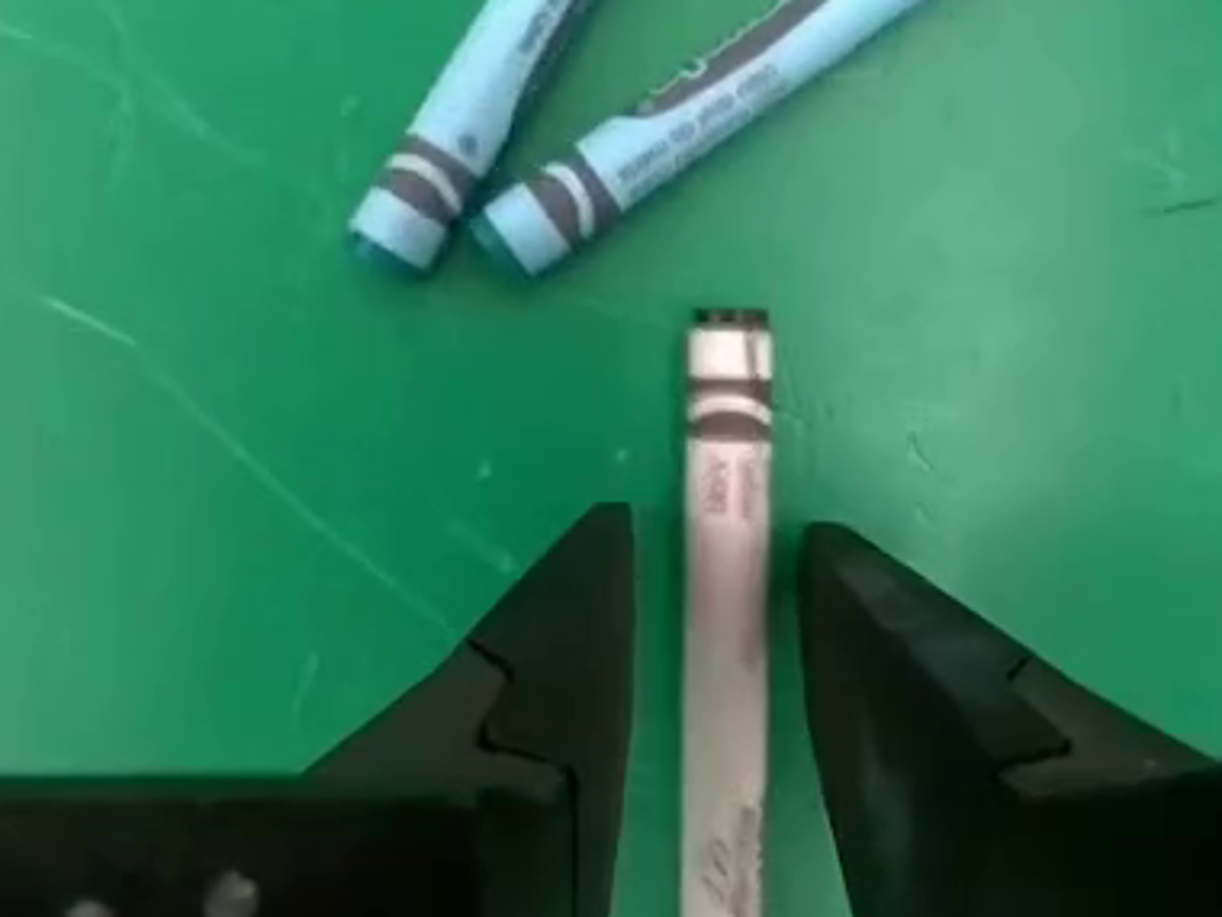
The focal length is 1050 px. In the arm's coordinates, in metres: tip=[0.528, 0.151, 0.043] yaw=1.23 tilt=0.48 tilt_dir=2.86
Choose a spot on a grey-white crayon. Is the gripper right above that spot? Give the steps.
Grey-white crayon: pixel (721, 452)
Spot straight below the gripper: (705, 567)
Offset right in the picture ≈ 0.001 m
Offset up in the picture ≈ 0.012 m
Picture right, in the arm's axes = (cos(yaw), sin(yaw)) = (cos(1.23), sin(1.23)) = (0.334, 0.942)
Picture up, in the arm's axes = (-sin(yaw), cos(yaw)) = (-0.942, 0.334)
Move = offset right × picture right + offset up × picture up = 0.001 × (0.334, 0.942) + 0.012 × (-0.942, 0.334) = (-0.011, 0.005) m
Goal = tip + move = (0.528, 0.151) + (-0.011, 0.005) = (0.517, 0.156) m
Length of the move = √((-0.011)² + 0.005²) = 0.012 m
Lined up (within 0.02 m)? 0.012 < 0.02, so yes
